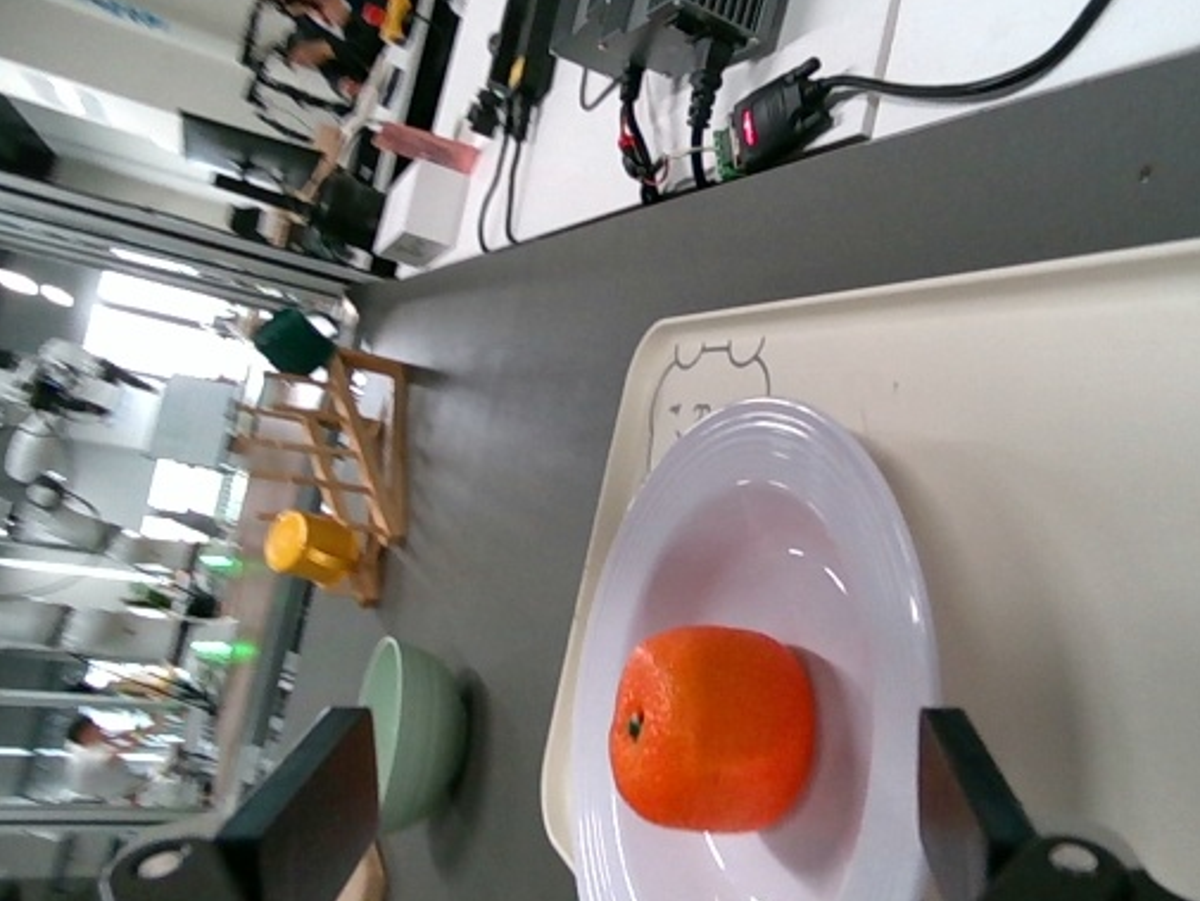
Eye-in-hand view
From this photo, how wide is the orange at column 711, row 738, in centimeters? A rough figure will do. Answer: 7
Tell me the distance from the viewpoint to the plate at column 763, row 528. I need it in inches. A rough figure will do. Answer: 15
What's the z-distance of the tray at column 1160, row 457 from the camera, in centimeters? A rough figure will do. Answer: 23
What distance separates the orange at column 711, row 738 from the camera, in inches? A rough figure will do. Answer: 11
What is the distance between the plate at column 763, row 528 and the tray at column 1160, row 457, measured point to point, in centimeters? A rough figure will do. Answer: 17
